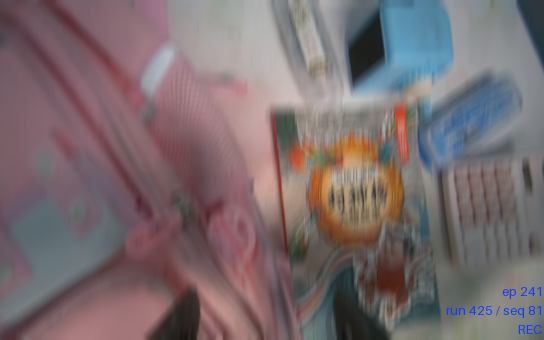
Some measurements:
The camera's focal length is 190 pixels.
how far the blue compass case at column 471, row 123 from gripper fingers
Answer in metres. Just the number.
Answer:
0.315
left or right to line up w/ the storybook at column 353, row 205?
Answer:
right
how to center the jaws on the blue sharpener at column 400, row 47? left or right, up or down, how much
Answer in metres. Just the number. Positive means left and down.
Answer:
[-0.122, -0.114]
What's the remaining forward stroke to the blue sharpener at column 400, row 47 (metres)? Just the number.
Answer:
0.138
